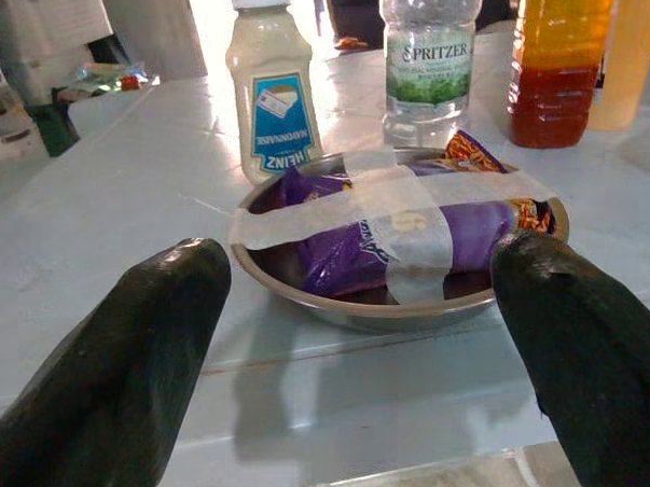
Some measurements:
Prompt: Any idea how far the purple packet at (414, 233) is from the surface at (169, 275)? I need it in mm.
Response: About 127 mm

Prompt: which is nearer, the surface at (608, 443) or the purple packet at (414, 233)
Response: The surface at (608, 443)

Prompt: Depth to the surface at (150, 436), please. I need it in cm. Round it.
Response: About 7 cm

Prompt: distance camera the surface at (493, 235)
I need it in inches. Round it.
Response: About 7 in

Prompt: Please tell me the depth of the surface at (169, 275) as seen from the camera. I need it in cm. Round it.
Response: About 8 cm

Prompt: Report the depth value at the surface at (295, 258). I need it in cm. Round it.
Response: About 20 cm

